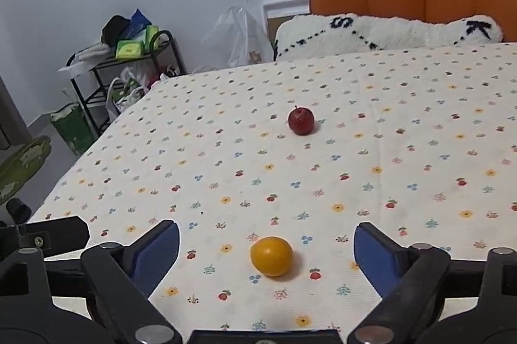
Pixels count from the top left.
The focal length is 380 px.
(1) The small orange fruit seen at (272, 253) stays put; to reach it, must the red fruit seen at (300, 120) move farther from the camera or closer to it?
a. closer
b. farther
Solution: a.
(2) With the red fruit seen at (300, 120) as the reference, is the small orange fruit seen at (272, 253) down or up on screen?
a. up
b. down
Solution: b.
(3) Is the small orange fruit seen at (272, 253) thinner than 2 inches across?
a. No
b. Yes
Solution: b.
